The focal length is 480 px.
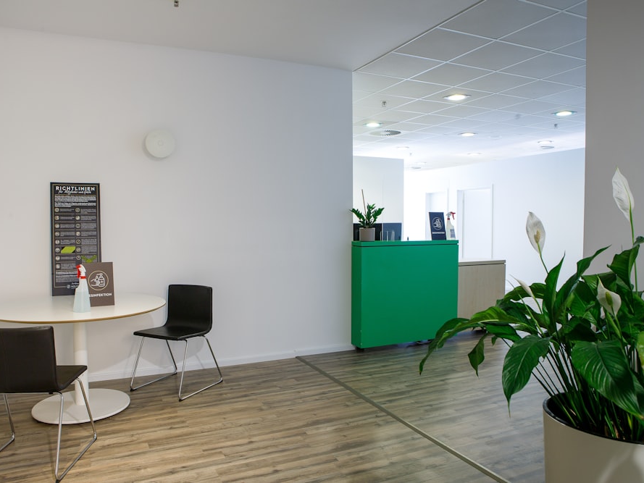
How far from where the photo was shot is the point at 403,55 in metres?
4.45

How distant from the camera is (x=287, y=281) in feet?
15.3

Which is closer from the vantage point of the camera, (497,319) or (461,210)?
(497,319)

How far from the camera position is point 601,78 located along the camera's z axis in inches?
99.0

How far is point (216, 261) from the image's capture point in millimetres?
4353

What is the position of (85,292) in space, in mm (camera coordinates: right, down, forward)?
(-1518, 326, 3056)

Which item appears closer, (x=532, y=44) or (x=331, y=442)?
(x=331, y=442)

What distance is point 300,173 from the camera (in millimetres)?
4680

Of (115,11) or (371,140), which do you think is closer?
(115,11)

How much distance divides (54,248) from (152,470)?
6.88 feet

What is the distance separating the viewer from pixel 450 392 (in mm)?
3734

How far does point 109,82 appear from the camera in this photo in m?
3.95

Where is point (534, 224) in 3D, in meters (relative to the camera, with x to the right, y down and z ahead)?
(0.78, -0.06, 1.80)

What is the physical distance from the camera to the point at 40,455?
8.77ft

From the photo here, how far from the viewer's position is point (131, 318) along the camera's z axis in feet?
13.3

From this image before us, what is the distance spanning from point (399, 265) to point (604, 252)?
249 cm

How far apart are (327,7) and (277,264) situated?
2263mm

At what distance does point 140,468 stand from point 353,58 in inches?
148

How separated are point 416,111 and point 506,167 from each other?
4.66 m

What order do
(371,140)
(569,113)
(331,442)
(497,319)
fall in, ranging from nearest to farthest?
(497,319)
(331,442)
(569,113)
(371,140)

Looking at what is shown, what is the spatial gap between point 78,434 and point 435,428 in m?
2.23

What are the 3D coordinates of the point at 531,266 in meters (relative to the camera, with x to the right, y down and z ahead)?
(4.18, 0.49, 9.78)

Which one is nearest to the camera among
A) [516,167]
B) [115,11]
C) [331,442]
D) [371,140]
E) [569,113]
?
[331,442]
